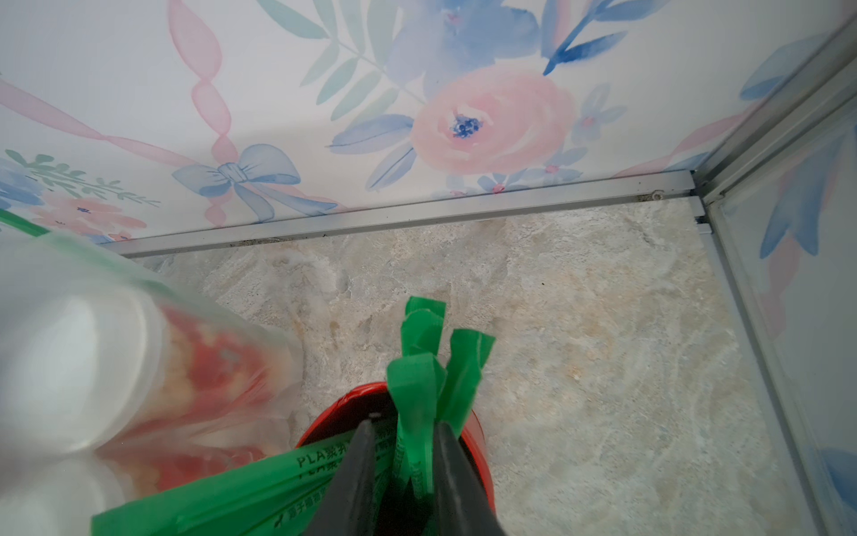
how much further does the gripper need to advance to be level with the white lid at <81, 363>
(in m)
Around 0.055 meters to go.
How far is the white lid at <81, 363> displaced sideways from the gripper fingers in m?
0.173 meters left.
